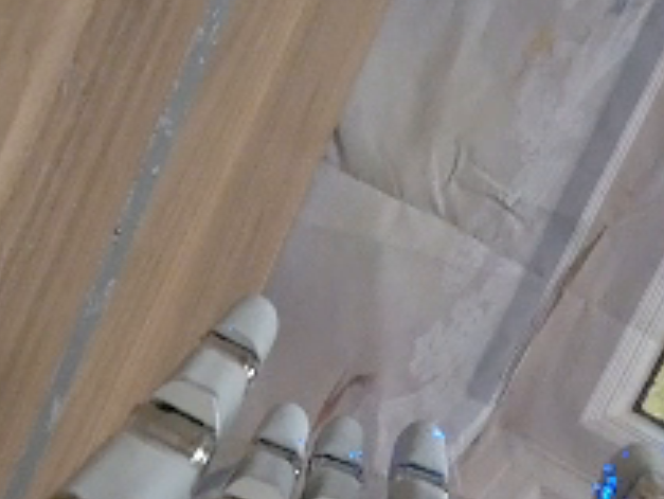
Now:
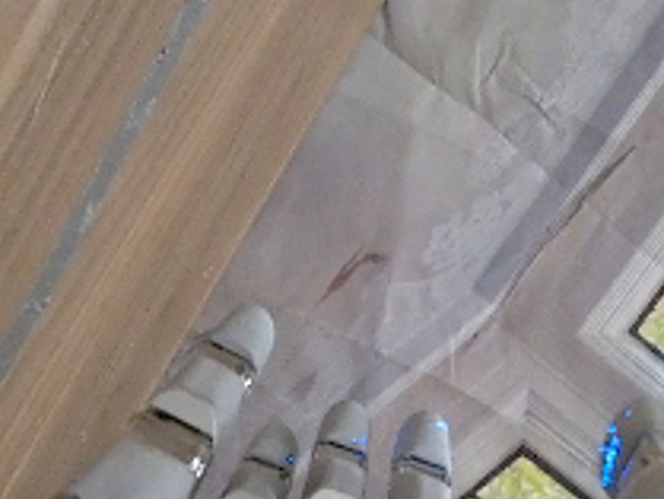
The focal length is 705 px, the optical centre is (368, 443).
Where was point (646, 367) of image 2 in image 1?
[657, 442]
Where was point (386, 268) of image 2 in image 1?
[373, 387]
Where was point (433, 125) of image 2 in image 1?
[400, 239]
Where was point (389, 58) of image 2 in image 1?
[347, 181]
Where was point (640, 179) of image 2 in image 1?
[616, 257]
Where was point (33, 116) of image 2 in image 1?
out of view
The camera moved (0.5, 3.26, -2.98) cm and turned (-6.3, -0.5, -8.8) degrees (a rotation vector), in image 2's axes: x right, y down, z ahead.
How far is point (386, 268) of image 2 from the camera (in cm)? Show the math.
Match in image 1: (373, 387)
Lens distortion: small, but non-square pixels can throw off triangulation
Depth by eye ~ 61.0 cm
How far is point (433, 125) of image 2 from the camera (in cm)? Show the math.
Match in image 1: (400, 239)
Lens distortion: small, but non-square pixels can throw off triangulation
Depth by eye ~ 59.2 cm
